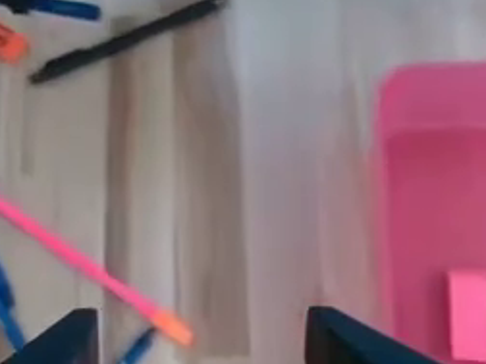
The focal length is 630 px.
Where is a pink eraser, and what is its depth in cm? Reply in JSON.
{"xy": [471, 303], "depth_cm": 34.6}
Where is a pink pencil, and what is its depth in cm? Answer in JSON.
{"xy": [166, 322], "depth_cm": 37.5}
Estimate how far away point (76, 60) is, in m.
0.425
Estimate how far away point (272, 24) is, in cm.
41.3
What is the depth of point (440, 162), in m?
0.375
